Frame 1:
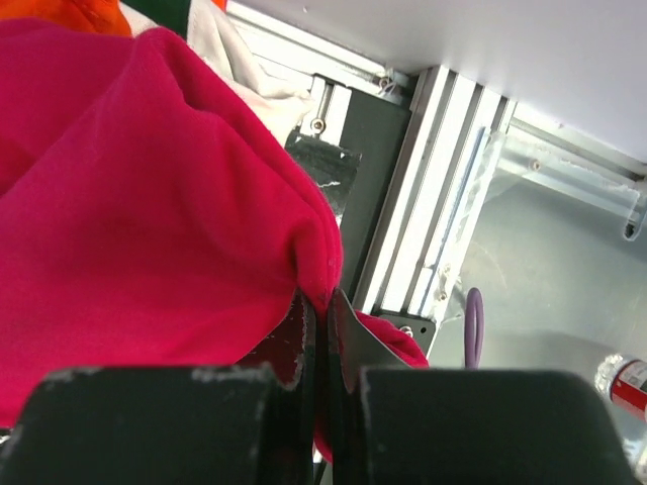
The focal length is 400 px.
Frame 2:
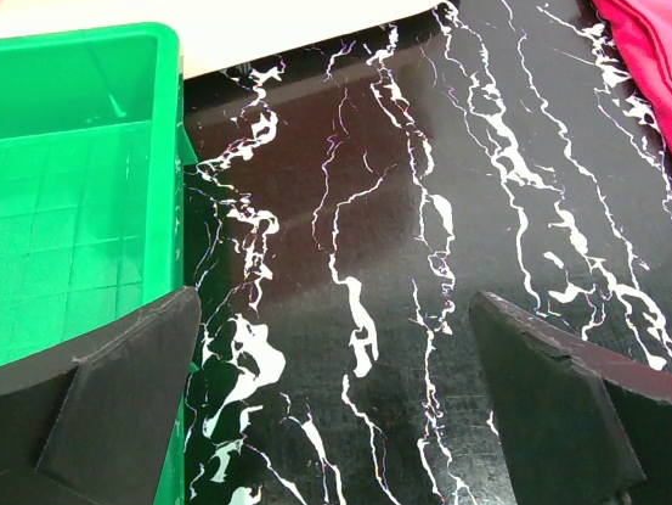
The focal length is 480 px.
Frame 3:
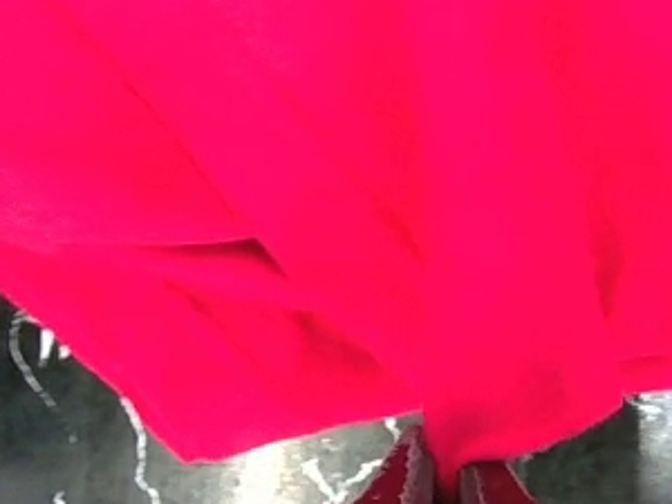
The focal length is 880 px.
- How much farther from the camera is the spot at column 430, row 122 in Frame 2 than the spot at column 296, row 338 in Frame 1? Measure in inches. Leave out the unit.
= 8.2
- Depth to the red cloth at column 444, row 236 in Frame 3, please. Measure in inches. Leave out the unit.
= 6.0
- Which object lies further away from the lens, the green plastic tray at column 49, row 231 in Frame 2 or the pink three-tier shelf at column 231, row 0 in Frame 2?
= pink three-tier shelf
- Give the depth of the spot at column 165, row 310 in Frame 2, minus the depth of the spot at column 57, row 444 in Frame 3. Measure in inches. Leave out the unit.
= -3.2
